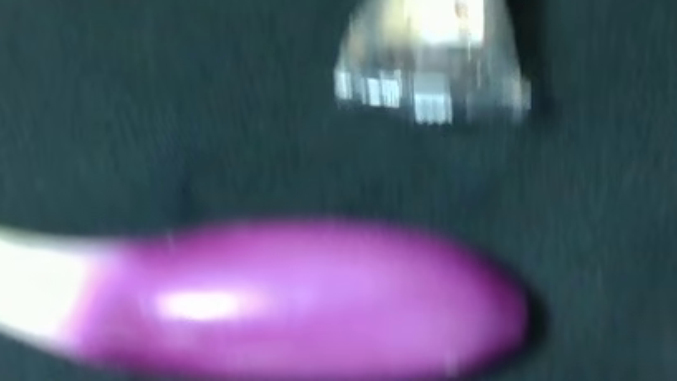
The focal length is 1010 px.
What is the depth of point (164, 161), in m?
0.33
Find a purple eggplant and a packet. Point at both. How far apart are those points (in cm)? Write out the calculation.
Purple eggplant: pixel (252, 302), depth ≈ 29.0 cm
Packet: pixel (429, 57), depth ≈ 29.4 cm
Difference across the image ≈ 8.8 cm
Depth difference = 29.4 - 29.0 = 0.4 cm
Total distance = √(difference across the image² + depth difference²) = √(8.8² + 0.4²) = 8.8 cm
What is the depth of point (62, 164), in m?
0.34
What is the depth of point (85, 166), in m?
0.33
